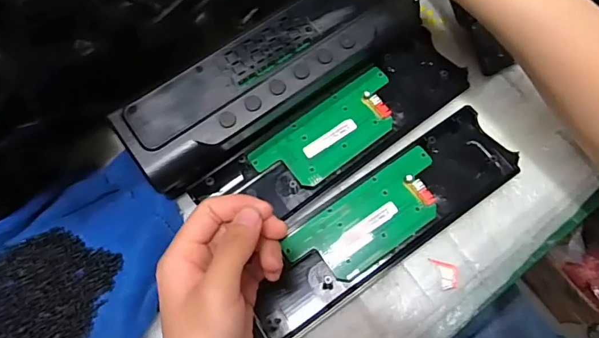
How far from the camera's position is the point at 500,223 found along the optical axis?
347mm

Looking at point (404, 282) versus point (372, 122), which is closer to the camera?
point (404, 282)

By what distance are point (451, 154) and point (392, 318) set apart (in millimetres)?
141

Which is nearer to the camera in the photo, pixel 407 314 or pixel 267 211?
pixel 267 211

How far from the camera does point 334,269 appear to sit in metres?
0.334

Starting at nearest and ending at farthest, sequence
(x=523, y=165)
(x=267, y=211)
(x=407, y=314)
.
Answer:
(x=267, y=211) < (x=407, y=314) < (x=523, y=165)

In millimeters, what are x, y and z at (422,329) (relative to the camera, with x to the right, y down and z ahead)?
(92, 119, 327)

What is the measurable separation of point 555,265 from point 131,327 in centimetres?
83.6

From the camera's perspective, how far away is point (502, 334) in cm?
48.9

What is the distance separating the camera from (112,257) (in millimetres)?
348

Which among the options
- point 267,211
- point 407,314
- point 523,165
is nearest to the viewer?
point 267,211

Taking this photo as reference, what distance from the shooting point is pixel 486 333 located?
0.497 meters

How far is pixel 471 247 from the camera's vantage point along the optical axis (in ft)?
1.130

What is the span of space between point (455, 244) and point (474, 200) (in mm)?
40

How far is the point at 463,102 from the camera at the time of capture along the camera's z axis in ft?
1.241

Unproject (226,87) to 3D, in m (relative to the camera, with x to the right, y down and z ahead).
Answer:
(-0.053, -0.059, 0.325)

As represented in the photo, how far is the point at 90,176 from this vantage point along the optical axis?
363mm

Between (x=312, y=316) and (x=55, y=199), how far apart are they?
222mm

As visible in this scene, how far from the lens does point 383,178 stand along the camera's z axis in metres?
0.352

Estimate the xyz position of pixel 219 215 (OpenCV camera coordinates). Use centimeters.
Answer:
(-5.0, 2.9, 28.1)

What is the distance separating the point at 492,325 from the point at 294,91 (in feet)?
1.195

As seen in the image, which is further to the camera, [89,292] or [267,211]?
[89,292]
